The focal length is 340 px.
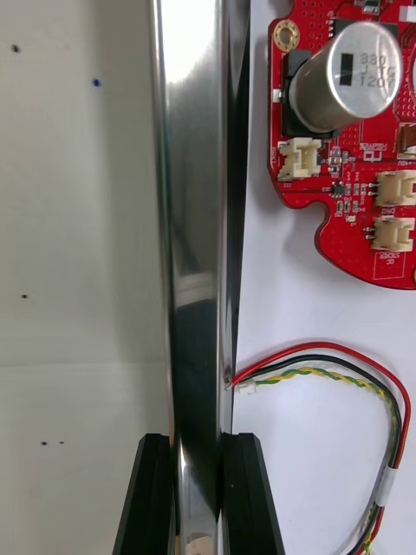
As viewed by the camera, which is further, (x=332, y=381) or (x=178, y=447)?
(x=332, y=381)

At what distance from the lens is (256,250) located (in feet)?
0.355

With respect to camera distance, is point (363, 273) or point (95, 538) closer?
point (363, 273)

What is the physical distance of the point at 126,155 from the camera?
3.61 inches

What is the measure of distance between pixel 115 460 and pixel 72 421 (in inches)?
1.00

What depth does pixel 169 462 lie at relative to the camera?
86mm

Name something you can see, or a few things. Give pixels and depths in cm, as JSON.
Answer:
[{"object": "circuit board", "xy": [356, 131], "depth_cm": 9.7}]

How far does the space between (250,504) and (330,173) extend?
0.088m

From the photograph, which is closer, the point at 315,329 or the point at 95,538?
the point at 315,329

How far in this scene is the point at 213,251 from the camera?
0.218 ft

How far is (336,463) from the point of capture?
0.510 ft

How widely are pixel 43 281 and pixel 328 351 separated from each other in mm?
103

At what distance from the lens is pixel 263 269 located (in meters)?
0.111

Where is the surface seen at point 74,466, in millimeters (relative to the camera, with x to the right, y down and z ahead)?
(-49, 73, 131)

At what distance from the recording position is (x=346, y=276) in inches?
4.64

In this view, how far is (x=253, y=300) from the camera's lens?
115 mm

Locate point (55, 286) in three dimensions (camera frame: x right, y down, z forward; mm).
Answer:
(-44, 3, 103)
